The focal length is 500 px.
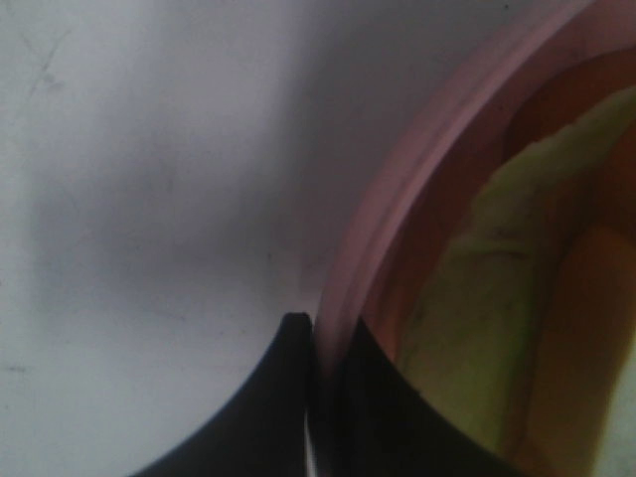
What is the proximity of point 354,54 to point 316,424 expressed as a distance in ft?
0.297

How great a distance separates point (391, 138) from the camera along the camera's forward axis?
14.2 cm

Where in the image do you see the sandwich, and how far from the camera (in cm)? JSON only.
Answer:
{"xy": [497, 299], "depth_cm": 11.5}

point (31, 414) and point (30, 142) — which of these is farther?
point (31, 414)

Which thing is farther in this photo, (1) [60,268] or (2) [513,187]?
(1) [60,268]

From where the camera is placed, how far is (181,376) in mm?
153

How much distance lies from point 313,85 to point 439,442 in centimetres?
9.3

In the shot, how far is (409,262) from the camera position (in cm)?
11.4

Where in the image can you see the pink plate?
(397,199)

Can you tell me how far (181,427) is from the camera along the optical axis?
0.159 m

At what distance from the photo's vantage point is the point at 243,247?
142 mm

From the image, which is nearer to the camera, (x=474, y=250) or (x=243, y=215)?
(x=474, y=250)

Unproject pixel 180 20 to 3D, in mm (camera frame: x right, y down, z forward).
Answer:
(-32, -47, 118)

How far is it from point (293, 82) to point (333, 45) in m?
0.014

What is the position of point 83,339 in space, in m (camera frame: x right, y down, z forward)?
(-0.065, 0.034, 0.140)

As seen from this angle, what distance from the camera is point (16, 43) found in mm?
111

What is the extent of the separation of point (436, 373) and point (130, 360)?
88mm

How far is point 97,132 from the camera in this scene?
4.81 inches

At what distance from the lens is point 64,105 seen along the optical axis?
0.118m
